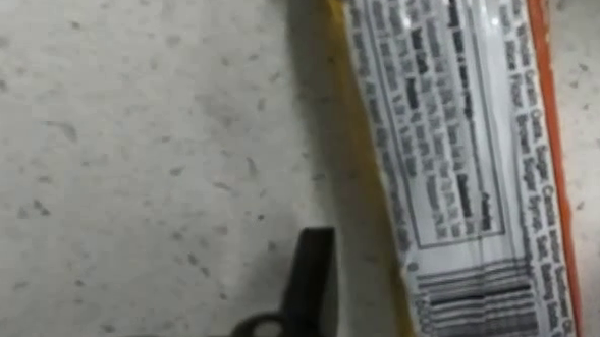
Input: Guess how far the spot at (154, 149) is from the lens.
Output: ~172 millimeters.
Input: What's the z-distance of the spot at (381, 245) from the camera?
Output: ~178 millimeters.
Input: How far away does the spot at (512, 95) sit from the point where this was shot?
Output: ~136 millimeters.
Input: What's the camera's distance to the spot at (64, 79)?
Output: ~166 millimeters.
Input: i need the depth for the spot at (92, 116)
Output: ~169 millimeters.
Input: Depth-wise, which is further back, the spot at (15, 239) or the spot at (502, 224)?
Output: The spot at (15, 239).
